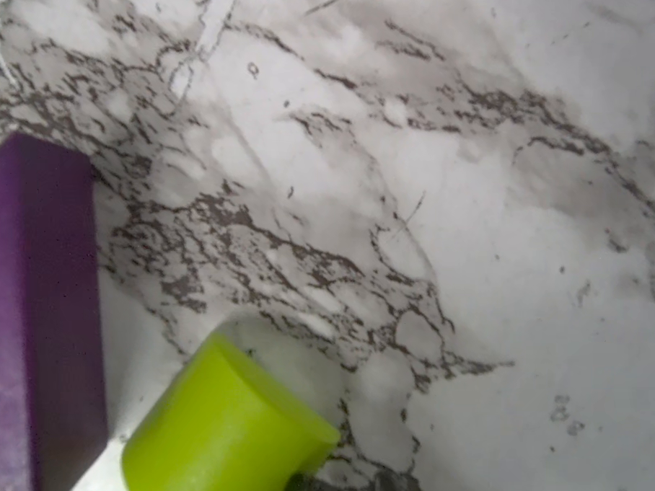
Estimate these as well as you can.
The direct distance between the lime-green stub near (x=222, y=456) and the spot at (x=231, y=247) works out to 3.9 centimetres.
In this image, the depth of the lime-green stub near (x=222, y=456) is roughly 9.2 centimetres.
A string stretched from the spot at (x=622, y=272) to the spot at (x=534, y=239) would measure 2.3 centimetres.
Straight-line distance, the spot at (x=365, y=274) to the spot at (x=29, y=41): 8.5 centimetres.
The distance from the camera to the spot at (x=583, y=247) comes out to 11.2 centimetres.
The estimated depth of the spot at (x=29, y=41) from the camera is 10.4 centimetres.
